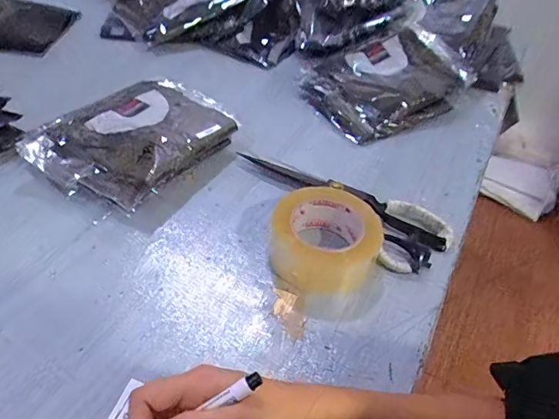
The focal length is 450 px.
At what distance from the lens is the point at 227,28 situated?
35.73 inches

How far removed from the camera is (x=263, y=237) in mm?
527

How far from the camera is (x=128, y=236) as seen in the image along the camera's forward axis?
1.681ft

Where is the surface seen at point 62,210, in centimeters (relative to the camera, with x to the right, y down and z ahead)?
(-25.7, 0.1, 53.2)

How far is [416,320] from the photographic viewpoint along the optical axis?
46.6cm

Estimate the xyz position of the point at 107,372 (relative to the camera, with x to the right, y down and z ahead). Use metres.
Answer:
(-0.153, 0.145, 0.400)

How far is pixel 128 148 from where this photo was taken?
21.46 inches

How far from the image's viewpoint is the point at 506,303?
1352mm

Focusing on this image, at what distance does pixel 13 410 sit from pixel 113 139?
31.4cm

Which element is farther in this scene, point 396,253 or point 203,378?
point 396,253

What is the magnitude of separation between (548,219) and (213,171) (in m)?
1.45

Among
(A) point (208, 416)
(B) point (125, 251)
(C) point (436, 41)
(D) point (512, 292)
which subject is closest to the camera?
(A) point (208, 416)

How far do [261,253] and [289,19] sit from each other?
60.9 cm

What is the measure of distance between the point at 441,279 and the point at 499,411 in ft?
0.56

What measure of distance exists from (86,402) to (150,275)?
13.7 cm

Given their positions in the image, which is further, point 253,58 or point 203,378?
point 253,58

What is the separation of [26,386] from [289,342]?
0.23m

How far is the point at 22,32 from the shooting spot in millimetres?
822

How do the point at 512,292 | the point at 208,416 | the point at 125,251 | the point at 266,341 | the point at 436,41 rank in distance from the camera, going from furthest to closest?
the point at 512,292 → the point at 436,41 → the point at 125,251 → the point at 266,341 → the point at 208,416

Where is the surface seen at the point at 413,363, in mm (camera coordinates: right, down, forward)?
(129, 148, 432)

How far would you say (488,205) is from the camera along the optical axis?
1554 millimetres

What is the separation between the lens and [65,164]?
0.54m

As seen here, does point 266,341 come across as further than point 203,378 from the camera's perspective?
Yes
